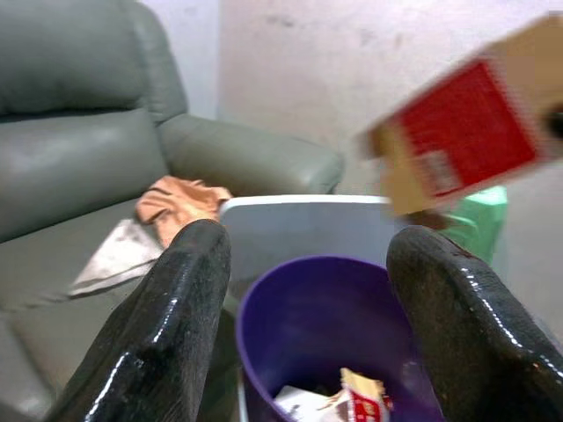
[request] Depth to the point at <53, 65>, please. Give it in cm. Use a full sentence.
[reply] The depth of the point at <53, 65> is 84 cm.
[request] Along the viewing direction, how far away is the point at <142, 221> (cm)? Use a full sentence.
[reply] The point at <142, 221> has a depth from the camera of 87 cm.
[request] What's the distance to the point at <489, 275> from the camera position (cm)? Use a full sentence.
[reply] The point at <489, 275> lies at roughly 7 cm from the camera.
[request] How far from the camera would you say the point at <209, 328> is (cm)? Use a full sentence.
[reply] The point at <209, 328> sits 8 cm from the camera.
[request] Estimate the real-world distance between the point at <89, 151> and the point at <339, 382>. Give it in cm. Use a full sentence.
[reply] The real-world distance between the point at <89, 151> and the point at <339, 382> is approximately 80 cm.
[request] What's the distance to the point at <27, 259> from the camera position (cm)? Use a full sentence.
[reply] Seen from the camera, the point at <27, 259> lies at a depth of 76 cm.
